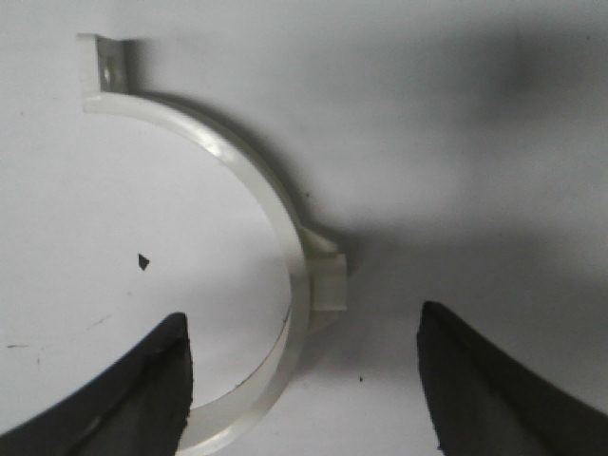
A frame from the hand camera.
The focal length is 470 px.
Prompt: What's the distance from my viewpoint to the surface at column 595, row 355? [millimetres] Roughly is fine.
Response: 167

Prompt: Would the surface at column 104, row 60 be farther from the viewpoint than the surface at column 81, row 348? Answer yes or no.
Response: No

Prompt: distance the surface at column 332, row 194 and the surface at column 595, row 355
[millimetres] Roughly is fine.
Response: 111

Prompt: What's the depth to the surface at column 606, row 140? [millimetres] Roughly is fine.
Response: 152

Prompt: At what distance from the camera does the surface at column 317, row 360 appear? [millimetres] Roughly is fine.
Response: 168

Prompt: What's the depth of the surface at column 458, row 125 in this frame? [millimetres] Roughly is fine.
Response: 151

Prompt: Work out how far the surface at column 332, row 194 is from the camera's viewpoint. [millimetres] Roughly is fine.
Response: 156

